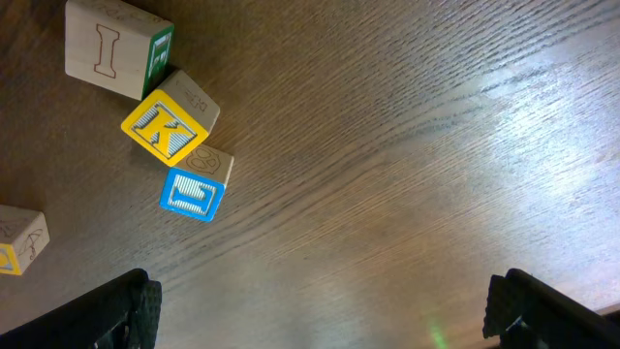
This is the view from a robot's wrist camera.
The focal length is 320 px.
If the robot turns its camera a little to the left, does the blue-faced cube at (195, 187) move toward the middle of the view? yes
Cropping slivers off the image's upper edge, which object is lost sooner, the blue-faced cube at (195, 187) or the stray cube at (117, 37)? the stray cube
